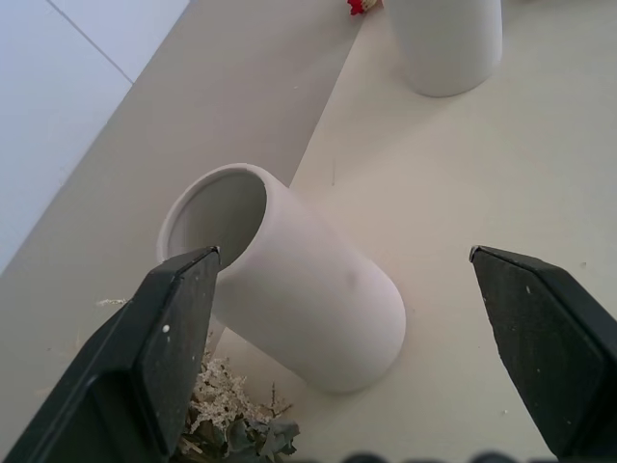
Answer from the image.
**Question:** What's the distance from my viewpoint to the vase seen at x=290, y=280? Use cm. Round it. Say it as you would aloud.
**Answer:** Sixteen centimetres

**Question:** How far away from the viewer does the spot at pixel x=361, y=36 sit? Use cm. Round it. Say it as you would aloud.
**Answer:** Forty-three centimetres

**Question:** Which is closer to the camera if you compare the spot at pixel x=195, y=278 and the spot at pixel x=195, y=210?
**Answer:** The spot at pixel x=195, y=278

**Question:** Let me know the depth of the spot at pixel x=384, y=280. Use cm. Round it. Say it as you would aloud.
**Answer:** Twenty-three centimetres

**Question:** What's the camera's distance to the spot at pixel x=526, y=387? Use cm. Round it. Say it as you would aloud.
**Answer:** Eight centimetres

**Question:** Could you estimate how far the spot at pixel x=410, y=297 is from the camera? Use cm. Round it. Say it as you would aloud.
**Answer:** Twenty-five centimetres

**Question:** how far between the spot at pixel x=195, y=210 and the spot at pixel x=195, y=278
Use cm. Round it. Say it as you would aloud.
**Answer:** Ten centimetres

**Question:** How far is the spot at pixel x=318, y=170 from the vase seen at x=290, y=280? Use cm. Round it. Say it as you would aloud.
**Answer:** Twenty-two centimetres

